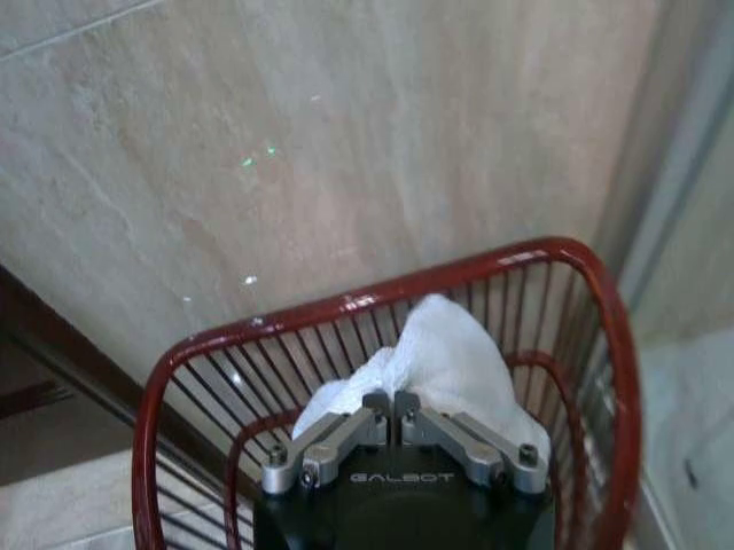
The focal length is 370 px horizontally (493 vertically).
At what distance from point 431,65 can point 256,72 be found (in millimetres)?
115

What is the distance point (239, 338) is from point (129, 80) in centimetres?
17.7

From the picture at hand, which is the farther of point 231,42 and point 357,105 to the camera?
point 357,105

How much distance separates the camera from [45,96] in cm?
23.3

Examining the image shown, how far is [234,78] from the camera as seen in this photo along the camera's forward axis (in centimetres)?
23.7

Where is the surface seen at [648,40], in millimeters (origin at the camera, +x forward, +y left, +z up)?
(244, -185, 120)

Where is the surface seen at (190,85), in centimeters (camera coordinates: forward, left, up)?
(23.7, 11.7, 9.5)

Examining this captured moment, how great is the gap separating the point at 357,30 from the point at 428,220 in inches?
5.31

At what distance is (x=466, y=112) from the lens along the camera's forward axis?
10.51 inches

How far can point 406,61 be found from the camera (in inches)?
9.48

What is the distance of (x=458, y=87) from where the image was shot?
25.5 centimetres

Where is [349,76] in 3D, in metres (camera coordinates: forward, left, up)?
(0.244, 0.015, 0.101)

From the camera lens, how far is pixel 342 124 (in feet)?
0.866

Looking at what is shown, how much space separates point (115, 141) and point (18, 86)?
52mm

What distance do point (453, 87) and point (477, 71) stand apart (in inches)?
0.68

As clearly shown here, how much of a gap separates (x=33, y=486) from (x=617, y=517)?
123.1 centimetres

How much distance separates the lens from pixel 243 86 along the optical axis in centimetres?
24.1

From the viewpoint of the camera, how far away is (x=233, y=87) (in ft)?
0.789

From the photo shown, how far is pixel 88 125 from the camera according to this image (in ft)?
0.807

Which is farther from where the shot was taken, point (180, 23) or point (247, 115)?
point (247, 115)

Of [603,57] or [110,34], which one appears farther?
[603,57]
